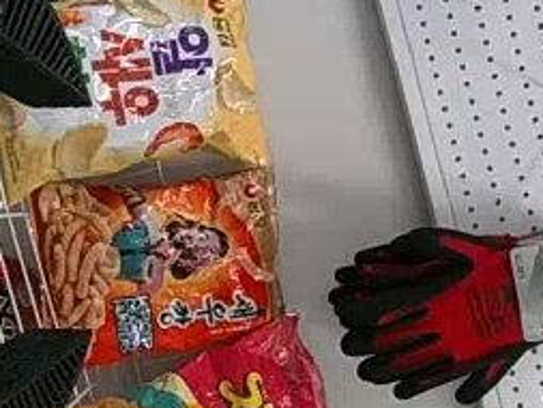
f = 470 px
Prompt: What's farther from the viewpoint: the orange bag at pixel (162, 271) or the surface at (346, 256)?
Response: the surface at (346, 256)

